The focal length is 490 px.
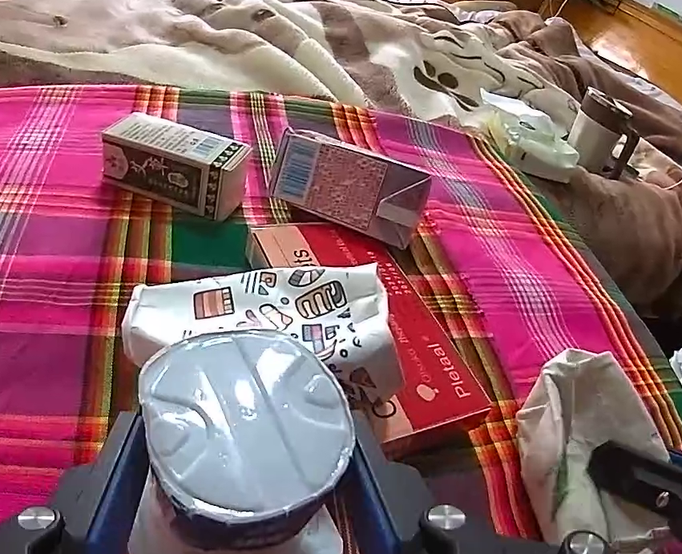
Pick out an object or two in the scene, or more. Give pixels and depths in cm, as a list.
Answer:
- foil-lidded cup [246,440]: 9.3 cm

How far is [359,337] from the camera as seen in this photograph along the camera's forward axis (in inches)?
5.23

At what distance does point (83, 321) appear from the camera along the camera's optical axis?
16.5 centimetres

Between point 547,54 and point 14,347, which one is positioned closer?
point 14,347

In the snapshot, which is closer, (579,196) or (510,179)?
(510,179)

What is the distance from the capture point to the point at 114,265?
0.19 m

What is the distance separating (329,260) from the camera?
0.675 ft

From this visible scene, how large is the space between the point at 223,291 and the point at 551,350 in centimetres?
16.8

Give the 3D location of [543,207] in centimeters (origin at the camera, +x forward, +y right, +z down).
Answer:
(35.7, 15.9, -5.4)

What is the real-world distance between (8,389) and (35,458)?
0.095ft

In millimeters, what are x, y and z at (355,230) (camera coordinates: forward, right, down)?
(229, 7, -21)

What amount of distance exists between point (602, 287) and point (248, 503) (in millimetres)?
287

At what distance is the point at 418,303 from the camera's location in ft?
0.67

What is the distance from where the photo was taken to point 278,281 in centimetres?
16.0

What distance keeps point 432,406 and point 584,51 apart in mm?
1654

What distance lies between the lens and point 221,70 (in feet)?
1.76

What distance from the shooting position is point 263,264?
0.20m

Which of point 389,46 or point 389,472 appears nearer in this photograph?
point 389,472
